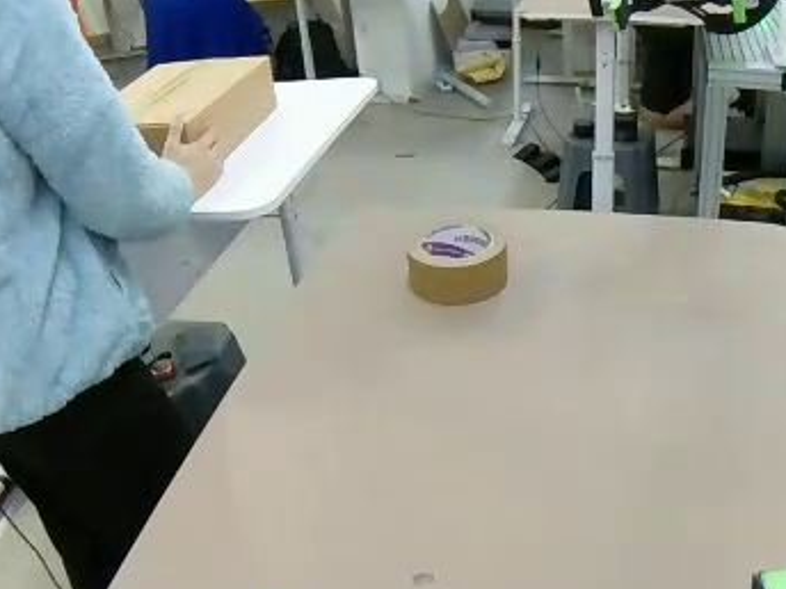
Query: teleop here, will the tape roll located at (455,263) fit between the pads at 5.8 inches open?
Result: yes
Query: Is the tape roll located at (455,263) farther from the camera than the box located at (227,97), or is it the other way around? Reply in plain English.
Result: Out of the tape roll located at (455,263) and the box located at (227,97), the one further from the camera is the box.
